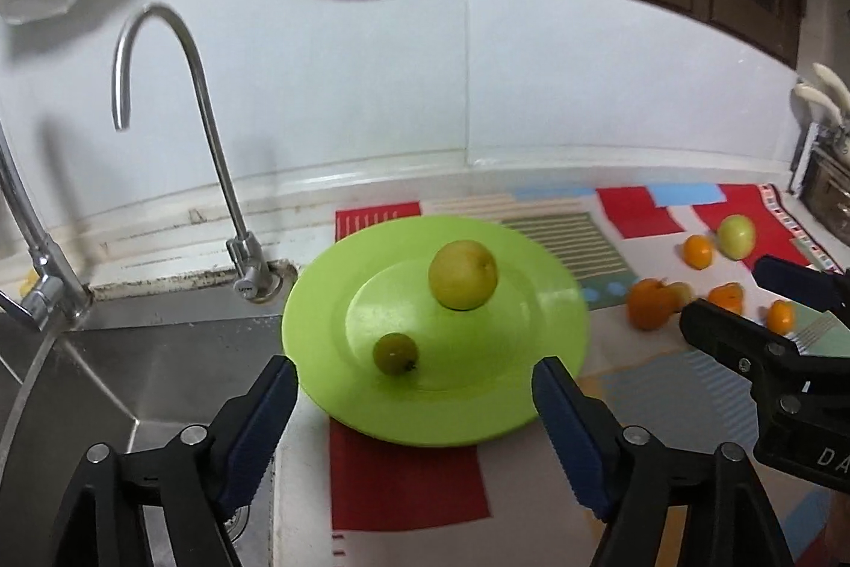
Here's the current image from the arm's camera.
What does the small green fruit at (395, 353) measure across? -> It measures about 2.8cm.
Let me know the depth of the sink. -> 26.4cm or so.
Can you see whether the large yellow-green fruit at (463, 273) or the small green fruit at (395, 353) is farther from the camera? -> The large yellow-green fruit is the more distant one.
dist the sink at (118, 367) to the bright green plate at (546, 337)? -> About 38.1cm, straight-line.
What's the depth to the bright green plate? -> It's roughly 24.0cm from the lens.
